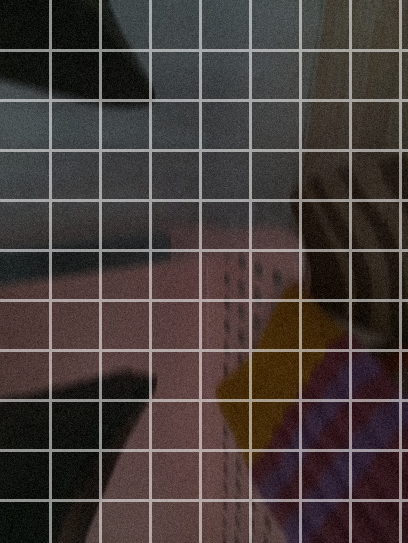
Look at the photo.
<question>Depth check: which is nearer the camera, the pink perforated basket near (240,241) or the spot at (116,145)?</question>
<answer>the pink perforated basket near (240,241)</answer>
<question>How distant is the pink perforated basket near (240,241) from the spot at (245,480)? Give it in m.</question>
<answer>roughly 0.180 m</answer>
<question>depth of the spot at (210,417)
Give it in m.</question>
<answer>roughly 0.318 m</answer>
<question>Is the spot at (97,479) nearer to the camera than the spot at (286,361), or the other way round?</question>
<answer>the spot at (97,479)</answer>
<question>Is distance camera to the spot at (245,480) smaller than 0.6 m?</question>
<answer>yes</answer>
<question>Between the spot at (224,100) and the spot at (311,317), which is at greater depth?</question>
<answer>the spot at (224,100)</answer>
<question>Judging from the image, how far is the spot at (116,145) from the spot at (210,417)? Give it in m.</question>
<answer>roughly 0.194 m</answer>
